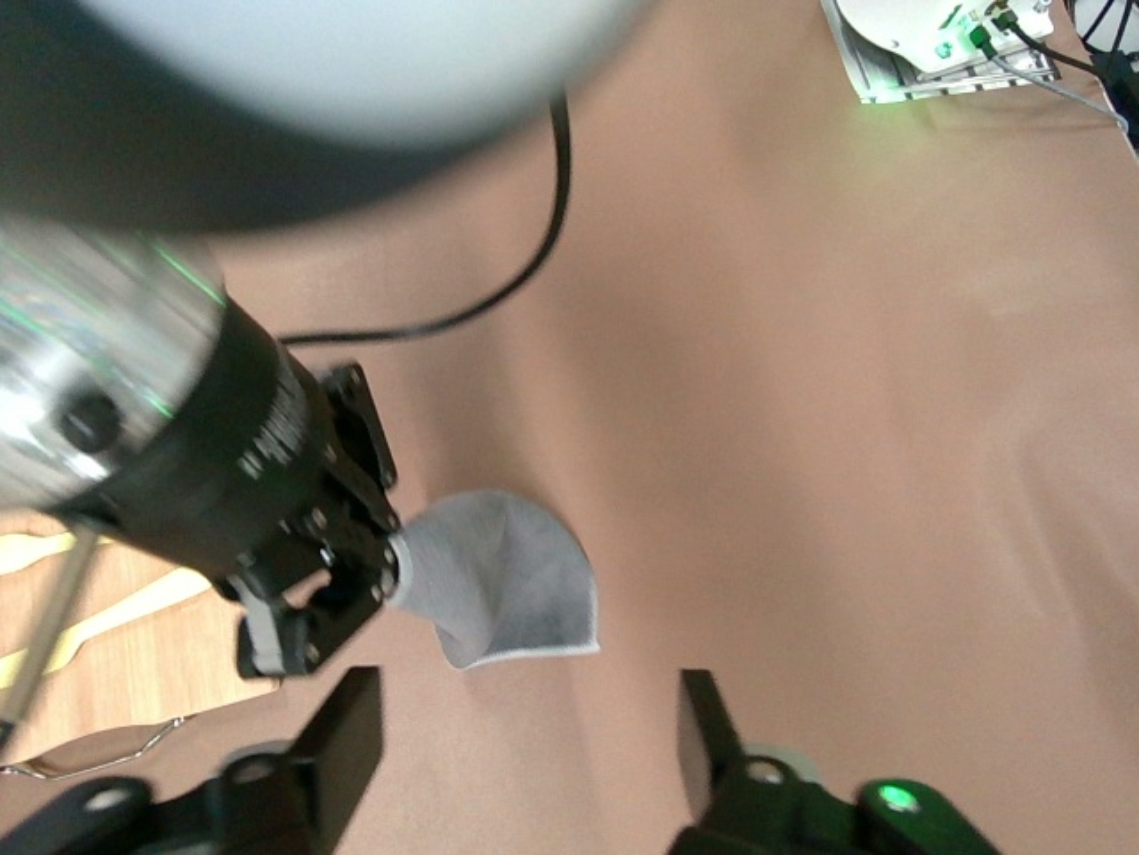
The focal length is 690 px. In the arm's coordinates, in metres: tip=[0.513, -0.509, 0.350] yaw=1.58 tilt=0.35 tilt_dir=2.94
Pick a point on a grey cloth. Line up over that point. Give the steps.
Grey cloth: pixel (492, 569)
Going straight down, the gripper lands at: (528, 640)
Gap right in the picture ~ -0.028 m
Gap up in the picture ~ 0.051 m
Picture right, in the arm's axes = (cos(yaw), sin(yaw)) = (cos(1.58), sin(1.58)) = (-0.009, 1.000)
Picture up, in the arm's axes = (-sin(yaw), cos(yaw)) = (-1.000, -0.009)
Move = gap right * picture right + gap up * picture up = -0.028 * (-0.009, 1.000) + 0.051 * (-1.000, -0.009) = (-0.051, -0.028) m
Target = tip + move = (0.513, -0.509) + (-0.051, -0.028) = (0.462, -0.537) m
Length of the move = sqrt((-0.051)**2 + (-0.028)**2) = 0.058 m
Lined up before moving (within 0.02 m)? 0.058 >= 0.02, so no
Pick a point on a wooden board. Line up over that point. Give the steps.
Wooden board: pixel (164, 667)
Going straight down, the gripper lands at: (528, 640)
Gap right in the picture ~ -0.253 m
Gap up in the picture ~ -0.014 m
Picture right, in the arm's axes = (cos(yaw), sin(yaw)) = (cos(1.58), sin(1.58)) = (-0.009, 1.000)
Picture up, in the arm's axes = (-sin(yaw), cos(yaw)) = (-1.000, -0.009)
Move = gap right * picture right + gap up * picture up = -0.253 * (-0.009, 1.000) + (-0.014) * (-1.000, -0.009) = (0.016, -0.253) m
Target = tip + move = (0.513, -0.509) + (0.016, -0.253) = (0.529, -0.762) m
Length of the move = sqrt(0.016**2 + (-0.253)**2) = 0.254 m
Lined up before moving (within 0.02 m)? 0.254 >= 0.02, so no
